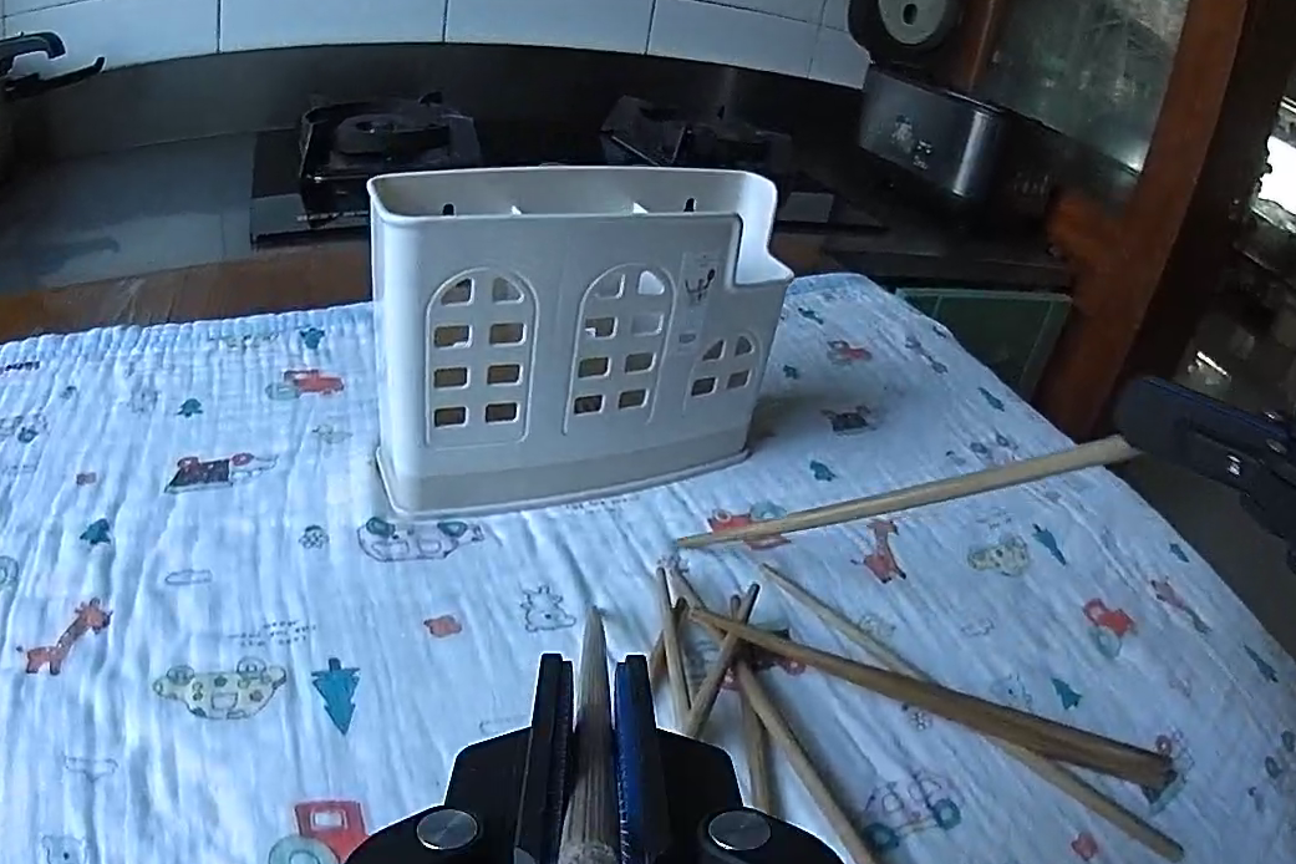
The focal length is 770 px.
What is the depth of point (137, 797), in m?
0.213
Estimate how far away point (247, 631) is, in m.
0.279
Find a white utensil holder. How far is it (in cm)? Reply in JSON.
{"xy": [577, 329], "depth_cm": 31.2}
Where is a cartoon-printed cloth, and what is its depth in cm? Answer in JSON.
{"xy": [135, 633], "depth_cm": 26.7}
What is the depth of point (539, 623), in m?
0.303
